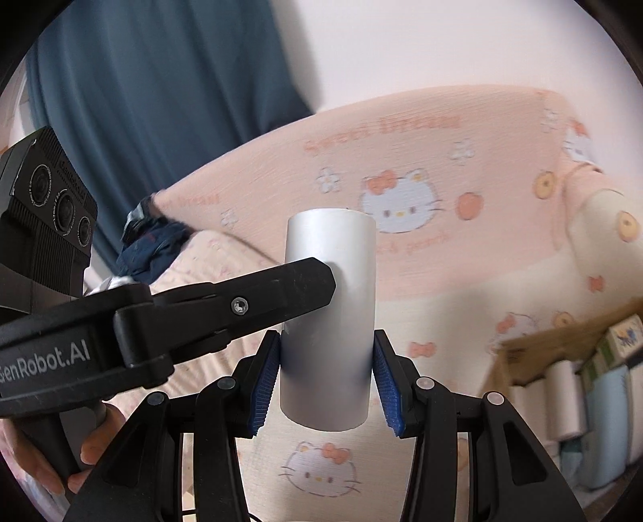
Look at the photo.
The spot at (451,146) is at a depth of 427 mm.
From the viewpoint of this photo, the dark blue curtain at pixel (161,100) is 497 mm away.
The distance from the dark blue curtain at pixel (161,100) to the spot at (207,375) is 782 mm.
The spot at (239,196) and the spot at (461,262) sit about 615 mm from each other.
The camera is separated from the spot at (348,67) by 411 mm.
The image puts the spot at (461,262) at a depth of 573 mm.
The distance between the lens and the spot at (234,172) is 579 mm.
